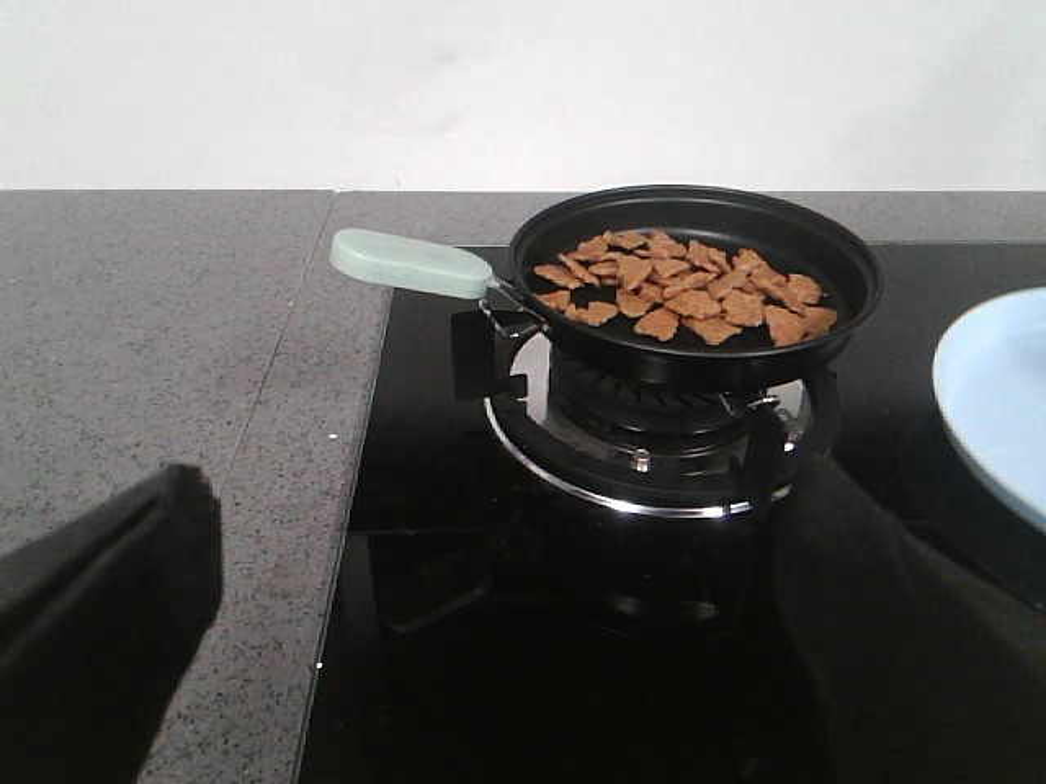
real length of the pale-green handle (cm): 6.2
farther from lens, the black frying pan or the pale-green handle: black frying pan
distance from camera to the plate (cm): 42.5
